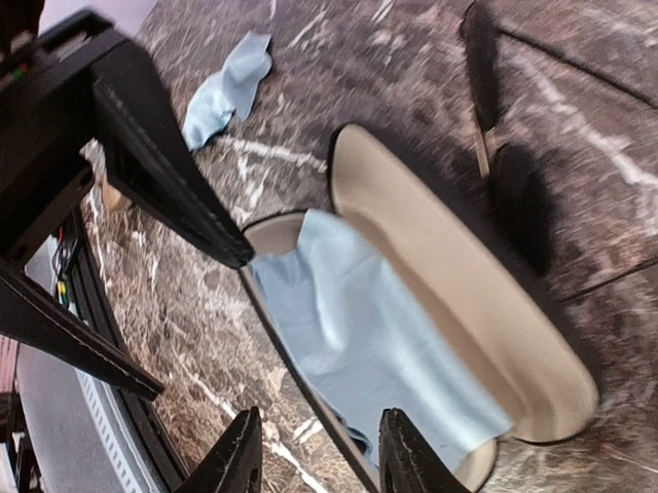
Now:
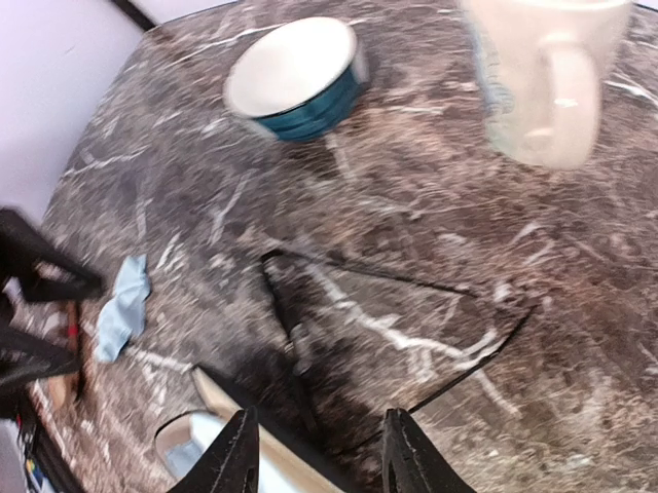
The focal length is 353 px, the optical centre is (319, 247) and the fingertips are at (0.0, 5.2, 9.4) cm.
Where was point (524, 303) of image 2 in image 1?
out of view
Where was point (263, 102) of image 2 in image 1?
out of view
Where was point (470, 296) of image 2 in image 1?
out of view
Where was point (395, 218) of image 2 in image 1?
[629, 36]
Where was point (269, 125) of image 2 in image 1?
out of view
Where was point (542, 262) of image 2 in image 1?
out of view
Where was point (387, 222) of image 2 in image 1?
[620, 36]
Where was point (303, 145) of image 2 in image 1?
out of view
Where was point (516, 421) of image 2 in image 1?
out of view
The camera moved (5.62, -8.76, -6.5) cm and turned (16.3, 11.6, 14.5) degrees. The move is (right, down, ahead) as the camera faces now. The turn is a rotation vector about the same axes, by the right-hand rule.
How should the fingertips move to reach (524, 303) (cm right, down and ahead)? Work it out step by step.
In image 1: out of view, so can't triangulate
Estimated depth: about 18.8 cm
Right of the camera: about 12.4 cm
Down from the camera: about 3.4 cm
From the fingertips = (right, down, depth) - fingertips = (12.4, 3.4, 18.8) - (0.0, 5.2, 9.4) = (12.4, -1.8, 9.4) cm
Would closing now pinch that exact spot? no
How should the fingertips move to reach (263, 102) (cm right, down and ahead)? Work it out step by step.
In image 1: out of view, so can't triangulate
Estimated depth: about 27.9 cm
Right of the camera: about -4.7 cm
Down from the camera: about -12.3 cm
From the fingertips = (right, down, depth) - fingertips = (-4.7, -12.3, 27.9) - (0.0, 5.2, 9.4) = (-4.7, -17.5, 18.5) cm
Would closing now pinch that exact spot? no
